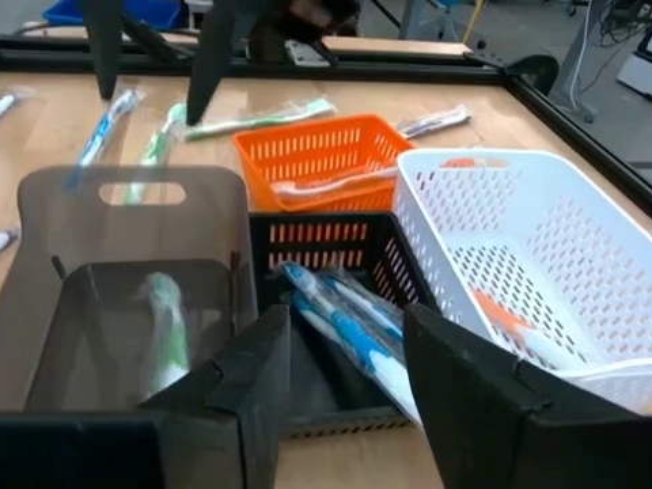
How much is the distance from the white basket at (545, 258) to the orange basket at (321, 155)? -> Approx. 21.9 centimeters.
Which one is less deep in the scene, pixel (470, 275) or the orange basket at (321, 155)? -> Pixel (470, 275).
For this image, determine the depth of the white basket at (545, 258). -> Approx. 37.1 centimeters.
Which is the closer of the two, pixel (618, 398) or pixel (635, 344)? -> Pixel (618, 398).
Which one is closer up, pixel (443, 446) or pixel (588, 31)? -> Pixel (443, 446).
Pixel (48, 276) is how far from the camera? -> Approx. 28.4 centimeters.
What's the depth to pixel (576, 79)? -> Approx. 279.3 centimeters.
What distance separates pixel (618, 398) from pixel (576, 79)? -> Approx. 310.7 centimeters.
